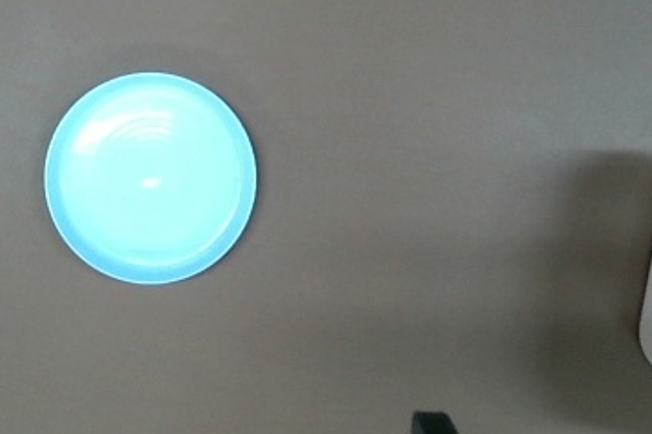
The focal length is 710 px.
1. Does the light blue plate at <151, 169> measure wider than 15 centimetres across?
Yes
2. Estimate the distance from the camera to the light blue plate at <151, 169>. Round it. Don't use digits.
Sixty-three centimetres
